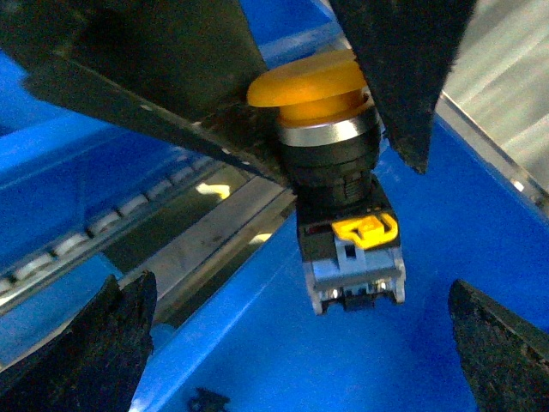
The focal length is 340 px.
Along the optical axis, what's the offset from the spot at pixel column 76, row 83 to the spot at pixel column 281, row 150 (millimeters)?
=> About 26mm.
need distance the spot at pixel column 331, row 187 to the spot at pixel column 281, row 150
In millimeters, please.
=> I get 16mm.
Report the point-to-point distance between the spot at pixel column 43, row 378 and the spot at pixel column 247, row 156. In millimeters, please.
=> Somewhere around 63mm.
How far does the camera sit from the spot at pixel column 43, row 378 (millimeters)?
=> Around 63mm.
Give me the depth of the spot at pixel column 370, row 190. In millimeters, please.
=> It's 92mm away.
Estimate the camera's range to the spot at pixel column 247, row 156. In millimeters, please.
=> 89mm or so.
